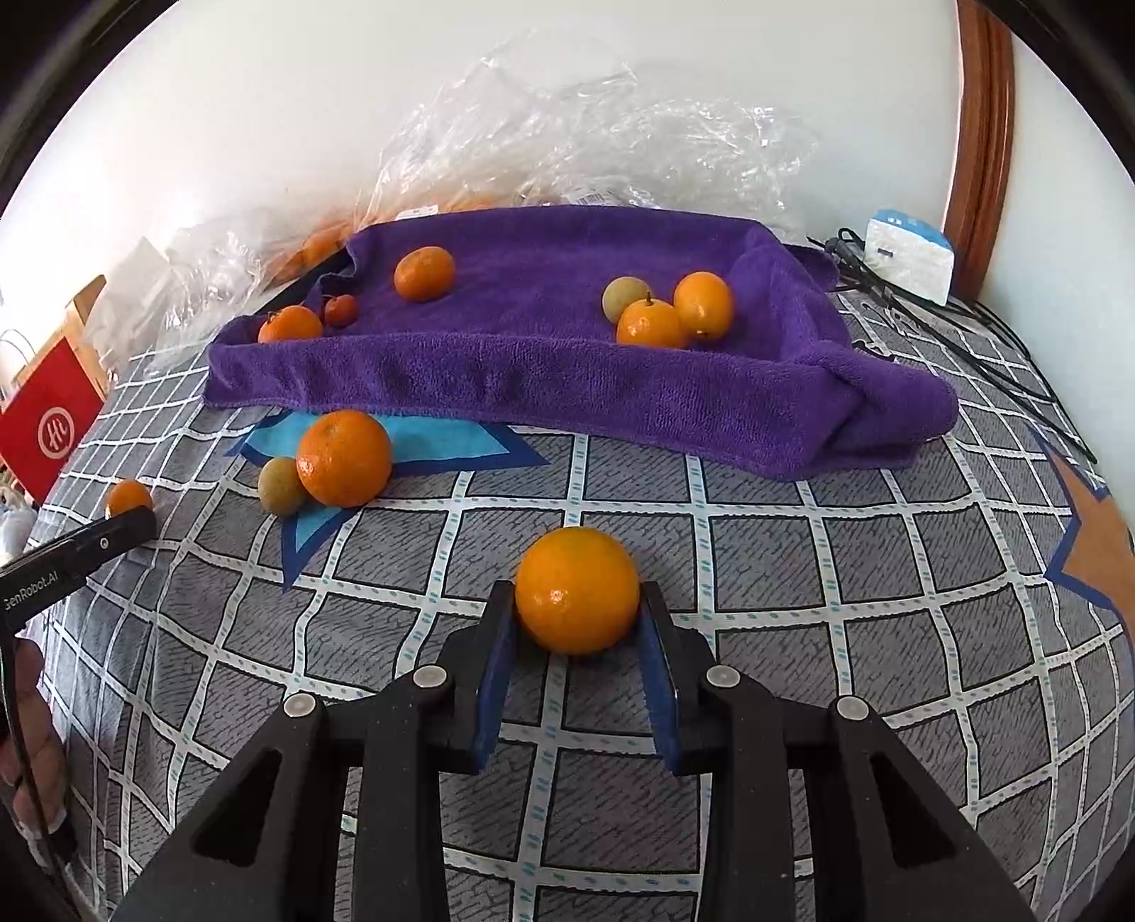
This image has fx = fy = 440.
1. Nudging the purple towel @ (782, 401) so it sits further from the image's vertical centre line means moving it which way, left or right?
Right
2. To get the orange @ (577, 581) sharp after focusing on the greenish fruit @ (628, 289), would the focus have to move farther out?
No
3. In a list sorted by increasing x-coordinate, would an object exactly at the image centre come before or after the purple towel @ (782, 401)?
Before
